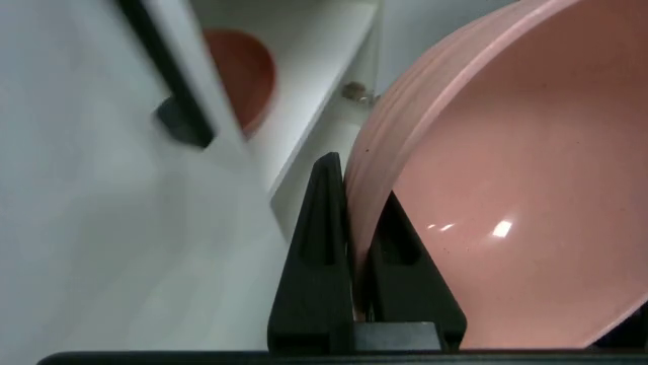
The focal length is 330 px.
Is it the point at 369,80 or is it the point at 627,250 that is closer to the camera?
the point at 627,250

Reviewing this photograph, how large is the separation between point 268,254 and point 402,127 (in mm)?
217

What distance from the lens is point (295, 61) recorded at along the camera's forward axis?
1.450 feet

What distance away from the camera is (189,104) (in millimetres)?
131

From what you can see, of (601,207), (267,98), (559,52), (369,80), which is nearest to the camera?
(559,52)

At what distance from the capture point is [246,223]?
8.88 inches

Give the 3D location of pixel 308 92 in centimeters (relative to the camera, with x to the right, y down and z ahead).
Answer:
(-2.0, -11.7, 40.9)

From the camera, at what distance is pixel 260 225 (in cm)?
24.6

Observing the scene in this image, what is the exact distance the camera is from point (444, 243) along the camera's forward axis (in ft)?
0.53

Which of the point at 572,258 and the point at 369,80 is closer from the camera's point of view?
the point at 572,258

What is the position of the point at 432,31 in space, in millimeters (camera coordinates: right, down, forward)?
(164, -234, 497)

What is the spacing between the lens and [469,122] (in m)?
0.14

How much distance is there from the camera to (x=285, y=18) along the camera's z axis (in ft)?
1.63

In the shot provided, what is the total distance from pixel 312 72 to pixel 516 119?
325 mm

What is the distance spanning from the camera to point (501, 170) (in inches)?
6.18

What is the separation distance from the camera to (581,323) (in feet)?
0.51

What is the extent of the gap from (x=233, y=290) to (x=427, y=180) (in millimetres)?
168

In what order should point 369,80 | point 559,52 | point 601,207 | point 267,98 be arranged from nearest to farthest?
point 559,52 < point 601,207 < point 267,98 < point 369,80

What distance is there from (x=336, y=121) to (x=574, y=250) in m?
0.58

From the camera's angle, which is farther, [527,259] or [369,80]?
[369,80]

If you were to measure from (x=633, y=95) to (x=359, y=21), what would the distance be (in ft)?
1.37

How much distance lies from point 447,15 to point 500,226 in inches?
16.39

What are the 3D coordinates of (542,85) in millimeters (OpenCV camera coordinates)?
(87, -41, 131)
